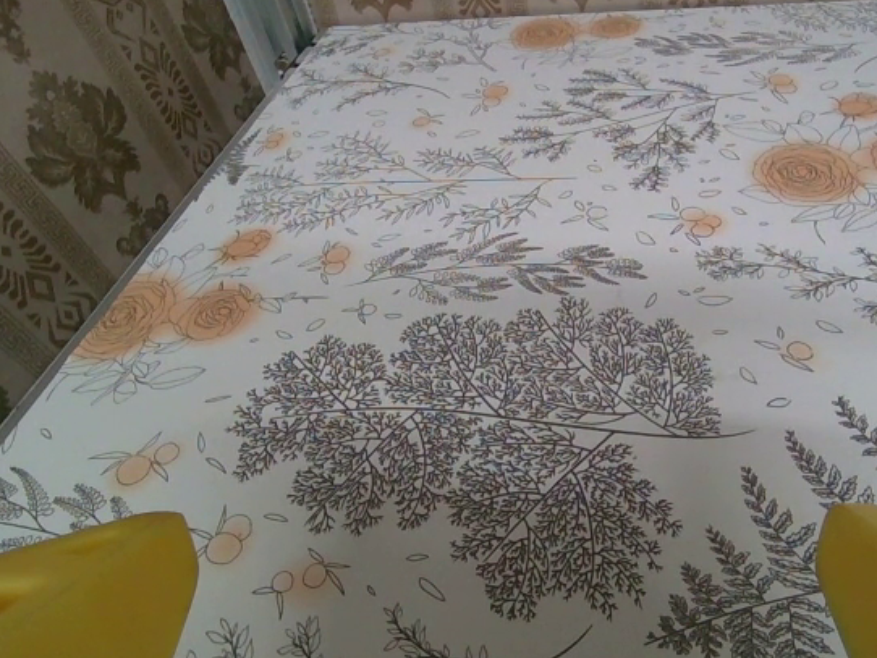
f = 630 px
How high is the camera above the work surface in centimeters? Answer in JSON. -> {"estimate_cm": 16.7}
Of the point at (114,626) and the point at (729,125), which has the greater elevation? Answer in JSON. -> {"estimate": "point at (114,626)"}
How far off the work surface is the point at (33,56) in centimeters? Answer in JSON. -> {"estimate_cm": 5.9}
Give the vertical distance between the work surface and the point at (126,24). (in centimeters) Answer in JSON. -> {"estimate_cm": 4.6}
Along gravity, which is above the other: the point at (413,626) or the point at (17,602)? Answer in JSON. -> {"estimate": "point at (17,602)"}
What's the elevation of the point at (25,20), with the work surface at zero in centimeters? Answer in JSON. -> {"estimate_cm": 7.3}
